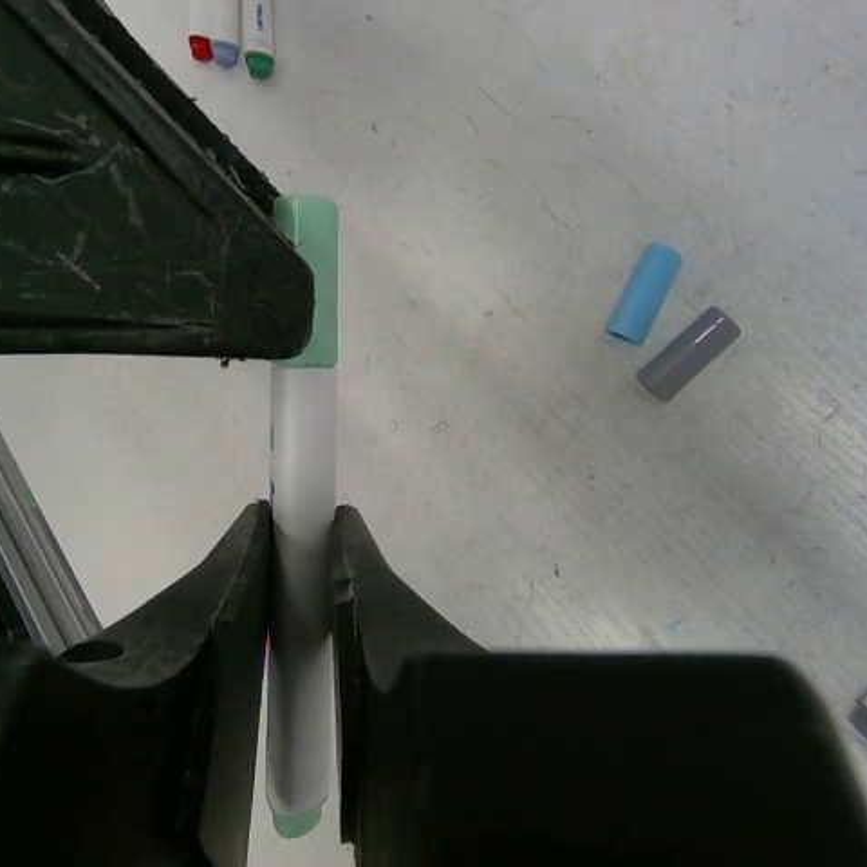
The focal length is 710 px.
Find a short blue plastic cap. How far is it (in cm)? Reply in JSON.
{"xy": [656, 270], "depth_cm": 22.0}
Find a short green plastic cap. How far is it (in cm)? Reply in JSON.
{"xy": [259, 64], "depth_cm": 31.2}
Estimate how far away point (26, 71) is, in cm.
8.3
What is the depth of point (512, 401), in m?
0.253
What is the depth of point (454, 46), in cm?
27.0
